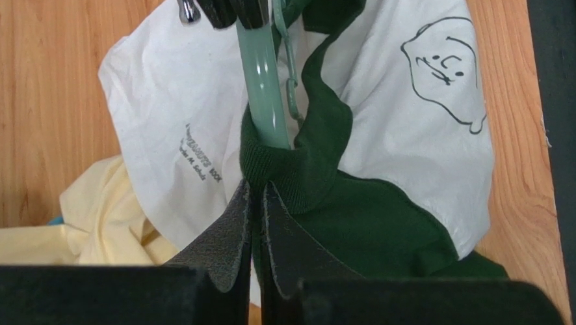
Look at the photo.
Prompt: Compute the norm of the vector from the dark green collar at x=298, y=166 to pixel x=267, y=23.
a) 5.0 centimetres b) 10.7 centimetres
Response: a

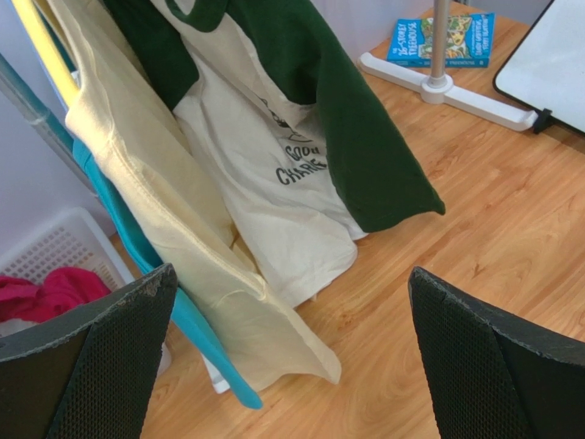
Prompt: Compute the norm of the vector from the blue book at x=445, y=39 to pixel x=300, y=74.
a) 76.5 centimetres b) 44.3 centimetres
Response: b

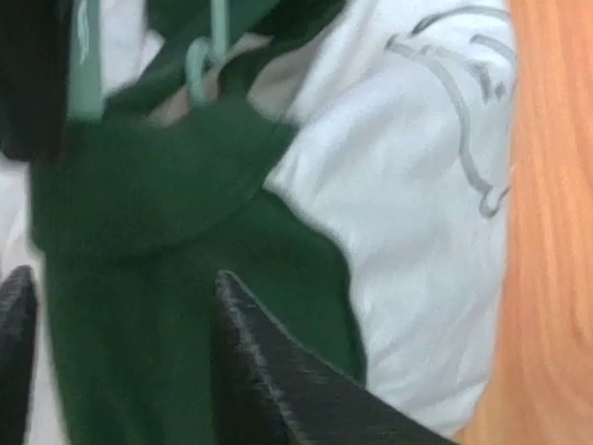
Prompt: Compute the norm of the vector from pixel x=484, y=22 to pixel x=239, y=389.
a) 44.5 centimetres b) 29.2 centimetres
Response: b

